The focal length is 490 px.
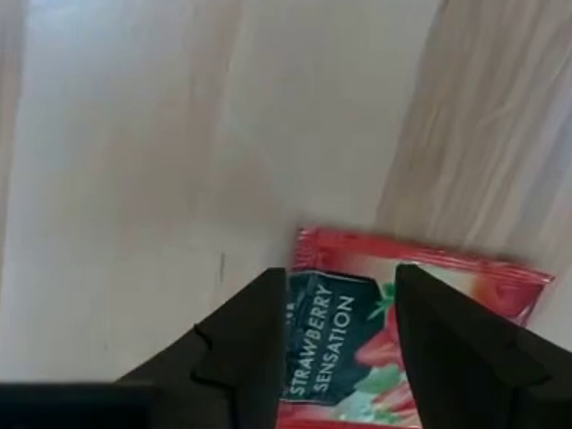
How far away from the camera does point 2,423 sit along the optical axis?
0.117 ft

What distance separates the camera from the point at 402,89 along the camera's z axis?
4.65 inches

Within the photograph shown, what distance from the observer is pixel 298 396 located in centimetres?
14.5

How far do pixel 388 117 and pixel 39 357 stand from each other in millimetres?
113

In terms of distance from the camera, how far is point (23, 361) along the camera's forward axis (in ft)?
0.44

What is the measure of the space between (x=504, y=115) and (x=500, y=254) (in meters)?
0.04

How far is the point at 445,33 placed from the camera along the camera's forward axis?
114 millimetres

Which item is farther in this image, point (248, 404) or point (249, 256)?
point (249, 256)

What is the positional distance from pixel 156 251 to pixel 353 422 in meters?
0.08

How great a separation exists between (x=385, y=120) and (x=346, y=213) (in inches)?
1.03

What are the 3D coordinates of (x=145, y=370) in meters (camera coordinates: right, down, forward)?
(-0.018, 0.020, 0.064)

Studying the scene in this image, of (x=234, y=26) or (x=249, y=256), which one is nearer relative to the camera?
(x=234, y=26)

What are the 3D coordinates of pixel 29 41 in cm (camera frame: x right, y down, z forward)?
(-5.5, -3.7, 10.5)

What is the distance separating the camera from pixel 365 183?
0.13m

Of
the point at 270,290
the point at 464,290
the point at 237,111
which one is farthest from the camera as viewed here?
the point at 464,290

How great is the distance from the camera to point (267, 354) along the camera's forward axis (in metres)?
0.08

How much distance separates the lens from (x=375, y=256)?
13.3 centimetres

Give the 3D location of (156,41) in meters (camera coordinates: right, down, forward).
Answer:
(-0.029, -0.038, 0.108)

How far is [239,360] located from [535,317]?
0.393 ft

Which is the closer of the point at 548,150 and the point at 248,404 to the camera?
the point at 248,404

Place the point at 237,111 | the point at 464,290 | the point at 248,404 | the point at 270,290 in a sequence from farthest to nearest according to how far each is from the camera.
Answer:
the point at 464,290 → the point at 237,111 → the point at 270,290 → the point at 248,404

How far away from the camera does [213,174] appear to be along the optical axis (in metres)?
0.12

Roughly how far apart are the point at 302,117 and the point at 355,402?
3.48 inches
